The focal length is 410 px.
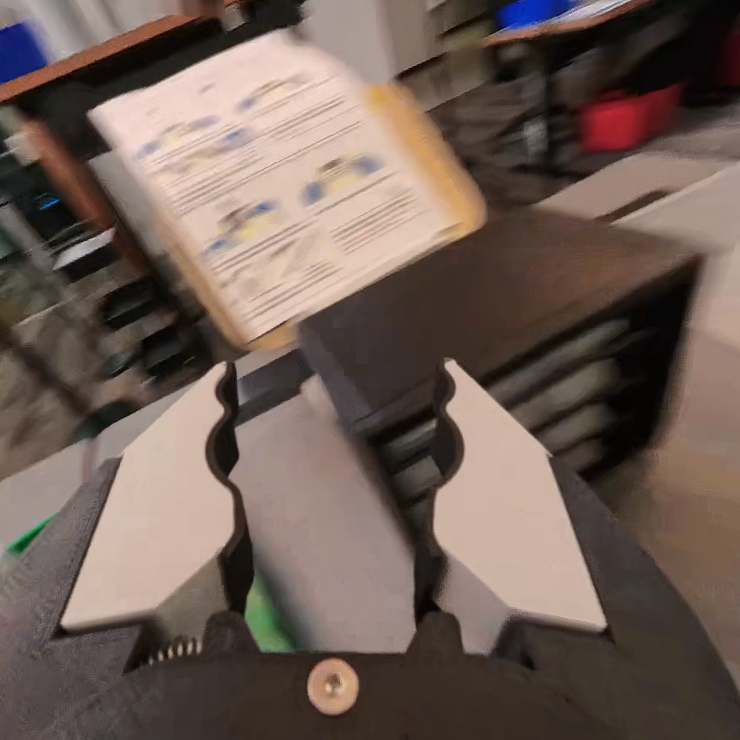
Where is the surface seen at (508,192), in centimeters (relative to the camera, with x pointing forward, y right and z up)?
(267.2, 82.3, 106.3)

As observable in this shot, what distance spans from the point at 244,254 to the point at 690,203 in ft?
2.32

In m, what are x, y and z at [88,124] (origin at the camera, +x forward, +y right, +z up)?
(1.967, -1.373, 1.179)

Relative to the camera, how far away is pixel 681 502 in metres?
0.37

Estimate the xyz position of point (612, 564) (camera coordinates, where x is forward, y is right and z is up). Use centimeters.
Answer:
(6.9, 4.0, -3.3)

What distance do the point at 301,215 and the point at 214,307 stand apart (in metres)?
0.15

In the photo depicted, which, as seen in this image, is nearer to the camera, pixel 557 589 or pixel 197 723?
pixel 197 723

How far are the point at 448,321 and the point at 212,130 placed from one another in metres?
0.40

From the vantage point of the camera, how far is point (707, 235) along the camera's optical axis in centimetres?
63.1

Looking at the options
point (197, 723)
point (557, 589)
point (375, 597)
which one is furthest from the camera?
point (375, 597)

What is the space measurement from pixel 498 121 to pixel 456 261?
13.644 ft

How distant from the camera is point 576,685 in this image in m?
0.05

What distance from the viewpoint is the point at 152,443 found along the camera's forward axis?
0.291ft

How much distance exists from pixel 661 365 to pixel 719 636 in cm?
19.8

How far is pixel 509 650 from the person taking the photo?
6.1 centimetres

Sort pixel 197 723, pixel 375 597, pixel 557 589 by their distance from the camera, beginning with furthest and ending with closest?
pixel 375 597 > pixel 557 589 > pixel 197 723

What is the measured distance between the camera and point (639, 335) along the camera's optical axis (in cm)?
31.7

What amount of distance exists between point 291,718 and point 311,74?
65.0 centimetres

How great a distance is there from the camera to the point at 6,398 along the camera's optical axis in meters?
2.44

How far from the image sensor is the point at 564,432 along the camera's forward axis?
1.108 feet

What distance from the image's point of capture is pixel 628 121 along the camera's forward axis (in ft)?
8.28

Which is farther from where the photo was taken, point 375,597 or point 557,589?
point 375,597
